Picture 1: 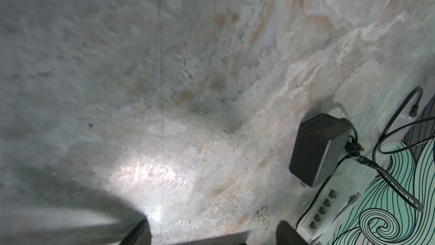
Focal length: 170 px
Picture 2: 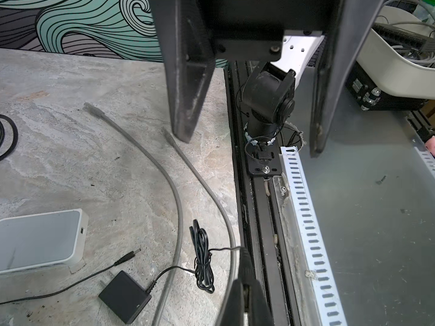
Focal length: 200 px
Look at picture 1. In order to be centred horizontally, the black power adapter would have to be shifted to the left.
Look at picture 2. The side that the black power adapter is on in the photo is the left.
